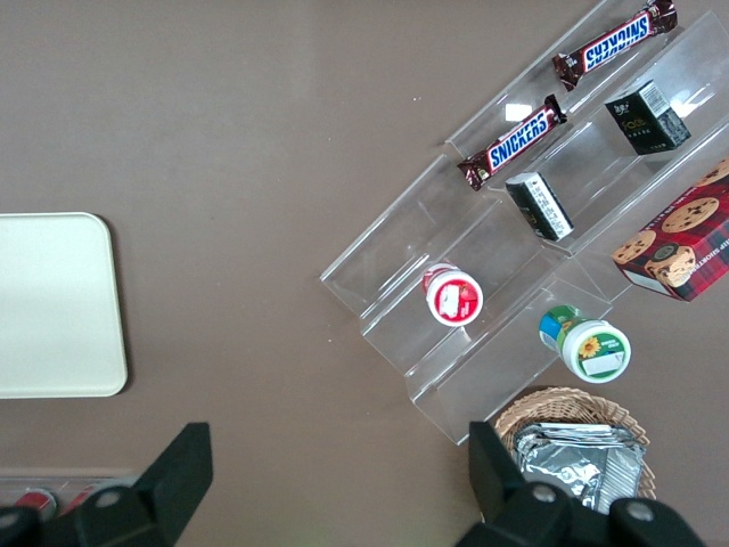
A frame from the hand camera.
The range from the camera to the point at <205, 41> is 55.4 cm.
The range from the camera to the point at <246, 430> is 63.7 cm.
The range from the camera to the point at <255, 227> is 59.0 cm.
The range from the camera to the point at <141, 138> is 57.4 cm.
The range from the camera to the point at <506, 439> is 63.3 cm.
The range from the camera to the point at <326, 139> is 57.2 cm.
